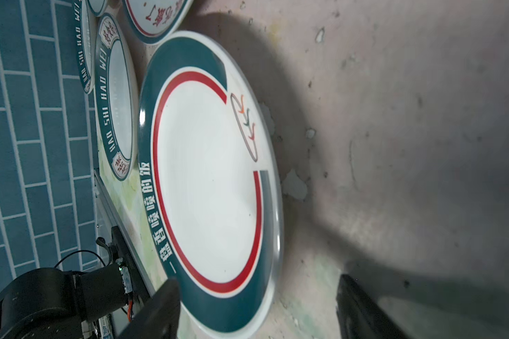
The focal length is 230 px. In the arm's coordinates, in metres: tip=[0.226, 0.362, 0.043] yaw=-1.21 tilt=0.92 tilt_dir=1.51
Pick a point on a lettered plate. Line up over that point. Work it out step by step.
Lettered plate: at (115, 87)
Going straight down, the gripper lands at: (273, 276)
Gap right in the picture ≈ -0.305 m
Gap up in the picture ≈ 0.106 m
Picture right, in the arm's axes = (cos(yaw), sin(yaw)) = (cos(-1.21), sin(-1.21)) = (0.353, -0.936)
Picture up, in the arm's axes = (-sin(yaw), cos(yaw)) = (0.936, 0.353)
Move = gap right × picture right + gap up × picture up = -0.305 × (0.353, -0.936) + 0.106 × (0.936, 0.353) = (-0.008, 0.323) m
New position = tip + move = (0.226, 0.362) + (-0.008, 0.323) = (0.218, 0.685) m
Distance to move = √((-0.008)² + 0.323²) = 0.323 m
Lined up to begin with (within 0.02 m)? 0.323 ≥ 0.02, so no
